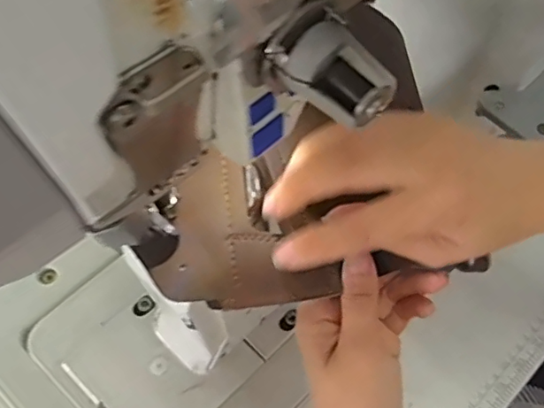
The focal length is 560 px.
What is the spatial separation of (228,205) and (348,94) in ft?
0.429

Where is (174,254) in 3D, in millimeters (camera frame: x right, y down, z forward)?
(-42, 23, 260)

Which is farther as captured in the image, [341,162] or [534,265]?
[534,265]

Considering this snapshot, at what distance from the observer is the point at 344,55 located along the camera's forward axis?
0.147 meters

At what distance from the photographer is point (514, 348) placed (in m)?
0.403

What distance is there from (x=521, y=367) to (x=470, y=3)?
269 millimetres

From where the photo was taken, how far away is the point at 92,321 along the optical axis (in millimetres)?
423

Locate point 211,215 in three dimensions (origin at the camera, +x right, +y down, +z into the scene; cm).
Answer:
(-2.6, 0.6, 26.9)

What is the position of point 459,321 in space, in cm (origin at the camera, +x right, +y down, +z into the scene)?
(14.8, 9.3, 41.7)

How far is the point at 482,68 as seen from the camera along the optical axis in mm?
409

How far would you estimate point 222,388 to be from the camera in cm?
40.2

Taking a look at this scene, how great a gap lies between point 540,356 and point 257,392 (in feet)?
0.719

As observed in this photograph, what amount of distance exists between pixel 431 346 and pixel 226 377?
155 millimetres

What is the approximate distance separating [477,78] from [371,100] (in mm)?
312

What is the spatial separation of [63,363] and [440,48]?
0.353m

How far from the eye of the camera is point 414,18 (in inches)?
15.68

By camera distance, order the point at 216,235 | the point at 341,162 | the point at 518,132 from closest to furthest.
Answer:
1. the point at 341,162
2. the point at 216,235
3. the point at 518,132

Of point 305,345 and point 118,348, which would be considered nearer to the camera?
point 305,345

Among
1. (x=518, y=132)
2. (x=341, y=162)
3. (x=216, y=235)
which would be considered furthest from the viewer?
(x=518, y=132)

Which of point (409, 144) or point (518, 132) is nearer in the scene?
point (409, 144)

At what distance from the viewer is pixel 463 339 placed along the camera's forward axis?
1.350 ft

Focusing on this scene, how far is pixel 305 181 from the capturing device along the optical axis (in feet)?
0.754

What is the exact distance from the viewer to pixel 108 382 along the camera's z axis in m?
0.409
